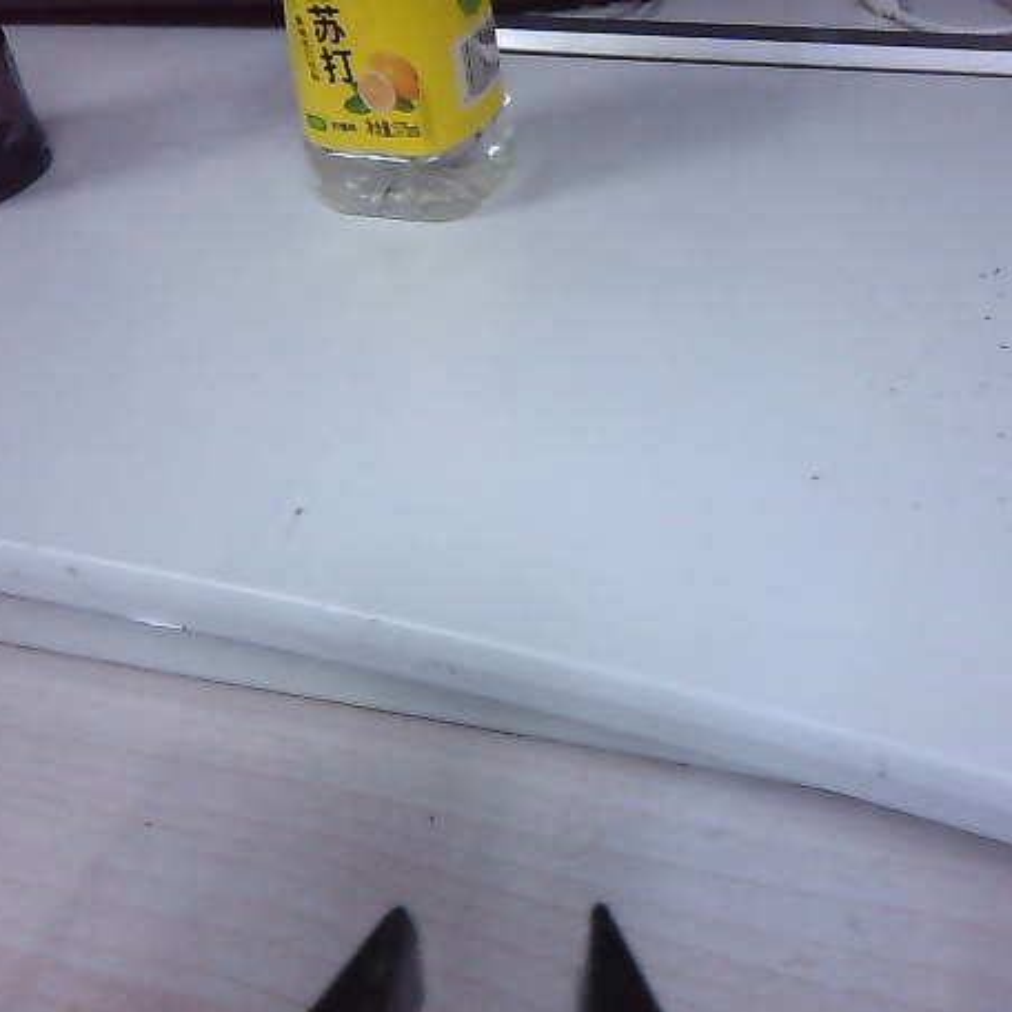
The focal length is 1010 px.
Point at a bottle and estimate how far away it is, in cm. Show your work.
Pixel: (407, 134)
Edge pixels: (300, 109), (504, 109)
Apparent size = 504 - 300 = 204 px
Physical size ≈ 6.1 cm
Distance = focal length · physical size / apparent size = 1010 · 6.1 / 204 = 30.2 cm
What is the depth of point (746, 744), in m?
0.17
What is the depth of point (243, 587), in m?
0.20
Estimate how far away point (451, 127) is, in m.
0.30
